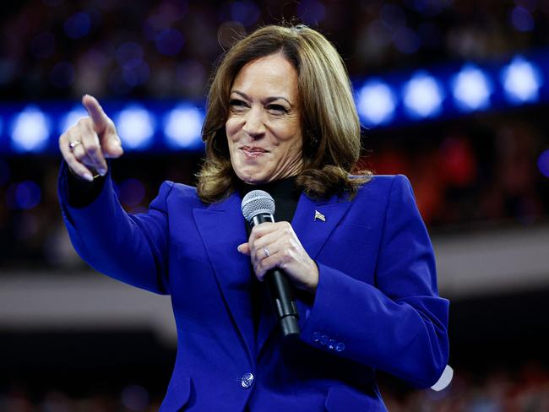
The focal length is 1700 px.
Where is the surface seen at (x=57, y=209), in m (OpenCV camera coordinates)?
(-1.94, 0.03, 15.27)

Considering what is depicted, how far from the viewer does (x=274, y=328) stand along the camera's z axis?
3.33 metres

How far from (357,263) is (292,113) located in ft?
1.47

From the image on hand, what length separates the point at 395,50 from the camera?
1576 centimetres

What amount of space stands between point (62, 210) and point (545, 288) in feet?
34.3

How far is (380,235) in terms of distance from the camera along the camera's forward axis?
3.55 meters

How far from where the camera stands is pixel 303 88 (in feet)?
12.3

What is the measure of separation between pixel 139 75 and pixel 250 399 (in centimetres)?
1334

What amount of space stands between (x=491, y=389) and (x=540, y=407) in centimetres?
147

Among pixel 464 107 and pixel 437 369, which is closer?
pixel 437 369

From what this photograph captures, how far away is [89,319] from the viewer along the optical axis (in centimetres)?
1462

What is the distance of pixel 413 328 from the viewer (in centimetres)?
325

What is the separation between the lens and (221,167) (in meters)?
3.98

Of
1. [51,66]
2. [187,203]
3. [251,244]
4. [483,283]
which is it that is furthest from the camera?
[51,66]

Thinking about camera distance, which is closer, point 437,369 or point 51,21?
point 437,369

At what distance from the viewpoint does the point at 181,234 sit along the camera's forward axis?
143 inches

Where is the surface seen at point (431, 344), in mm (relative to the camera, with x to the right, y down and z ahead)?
(304, 270, 3309)

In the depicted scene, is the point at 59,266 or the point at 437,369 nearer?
the point at 437,369

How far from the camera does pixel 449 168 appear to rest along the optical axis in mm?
13930

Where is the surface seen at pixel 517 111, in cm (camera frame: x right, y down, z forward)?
(218, -85, 1528)

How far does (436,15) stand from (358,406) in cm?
1231

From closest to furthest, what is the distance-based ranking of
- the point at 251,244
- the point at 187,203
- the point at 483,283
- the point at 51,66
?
the point at 251,244 < the point at 187,203 < the point at 483,283 < the point at 51,66

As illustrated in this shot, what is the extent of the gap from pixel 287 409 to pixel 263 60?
922 millimetres
